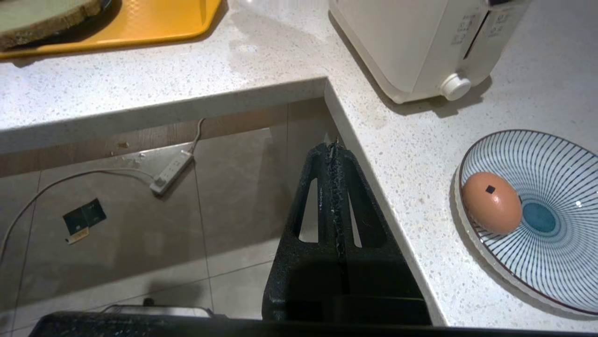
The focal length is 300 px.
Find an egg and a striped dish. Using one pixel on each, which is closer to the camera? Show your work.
Egg: at (491, 201), depth ≈ 25.5 cm
Striped dish: at (551, 186), depth ≈ 30.6 cm
Comparison: 25.5 < 30.6
Answer: egg
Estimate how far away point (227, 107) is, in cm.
38.1
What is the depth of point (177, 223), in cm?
111.6
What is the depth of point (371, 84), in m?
0.380
